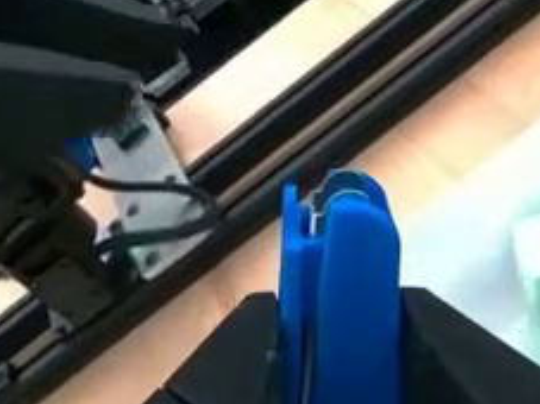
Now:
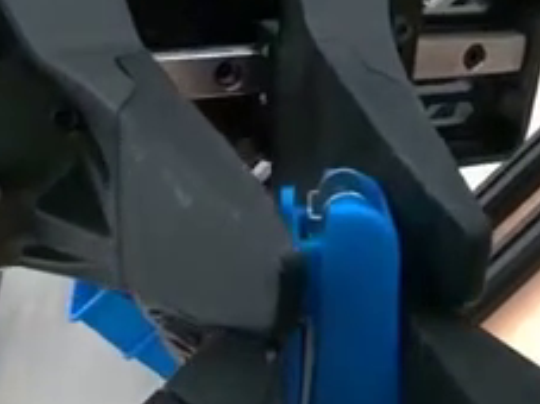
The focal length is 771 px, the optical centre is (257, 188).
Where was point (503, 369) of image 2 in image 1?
on the gripper
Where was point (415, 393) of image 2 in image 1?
on the gripper
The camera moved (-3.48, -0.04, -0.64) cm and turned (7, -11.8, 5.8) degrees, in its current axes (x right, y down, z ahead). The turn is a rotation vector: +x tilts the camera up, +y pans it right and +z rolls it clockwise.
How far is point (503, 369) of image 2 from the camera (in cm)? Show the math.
Same point in image 1: it moves with the camera, so can't triangulate
Depth by eye ≈ 7.8 cm
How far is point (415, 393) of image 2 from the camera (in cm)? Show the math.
Same point in image 1: it moves with the camera, so can't triangulate
Depth by eye ≈ 8.9 cm
